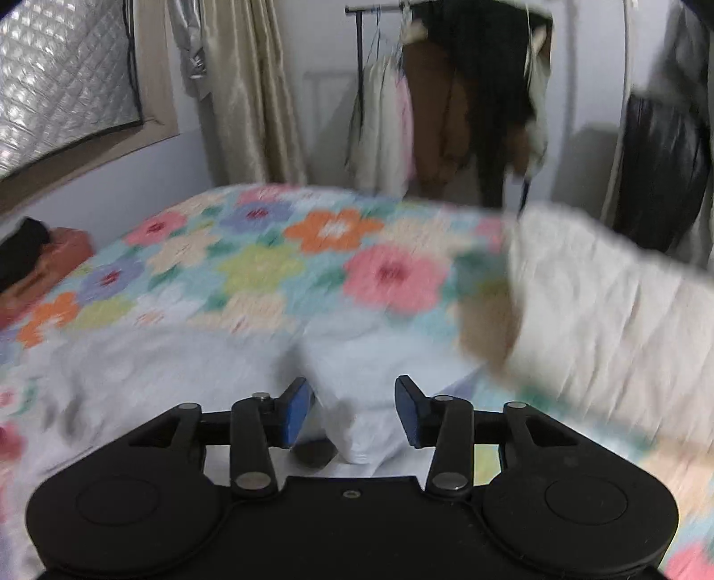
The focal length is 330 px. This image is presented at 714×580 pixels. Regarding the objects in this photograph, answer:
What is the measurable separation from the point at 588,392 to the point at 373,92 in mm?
844

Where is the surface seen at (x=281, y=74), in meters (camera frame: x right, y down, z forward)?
(-0.263, -0.922, 1.024)

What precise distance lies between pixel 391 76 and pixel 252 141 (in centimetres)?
56.5

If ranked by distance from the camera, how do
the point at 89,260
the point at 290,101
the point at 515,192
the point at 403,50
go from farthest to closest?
the point at 290,101 > the point at 515,192 > the point at 403,50 > the point at 89,260

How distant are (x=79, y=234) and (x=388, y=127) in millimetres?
849

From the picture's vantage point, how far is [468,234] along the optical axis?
56.7cm

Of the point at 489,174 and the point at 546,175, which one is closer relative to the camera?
the point at 489,174

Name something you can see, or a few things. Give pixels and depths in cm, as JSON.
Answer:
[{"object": "cream quilted pillow", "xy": [615, 312], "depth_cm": 27.9}, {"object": "clothes rack", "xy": [469, 89], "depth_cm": 69.4}, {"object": "bedspread", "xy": [277, 267], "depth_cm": 51.1}]

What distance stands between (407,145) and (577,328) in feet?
2.397

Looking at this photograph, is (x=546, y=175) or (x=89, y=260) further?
(x=546, y=175)

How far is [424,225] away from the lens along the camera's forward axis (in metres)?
0.596

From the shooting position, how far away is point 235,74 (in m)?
0.870

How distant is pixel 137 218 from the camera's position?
1.021m

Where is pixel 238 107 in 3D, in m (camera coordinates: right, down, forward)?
(-0.384, -0.710, 0.945)

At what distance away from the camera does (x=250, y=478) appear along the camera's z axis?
0.058 meters

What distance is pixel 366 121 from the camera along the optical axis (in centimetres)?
83.7

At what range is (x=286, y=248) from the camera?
555mm

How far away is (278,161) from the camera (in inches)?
45.96
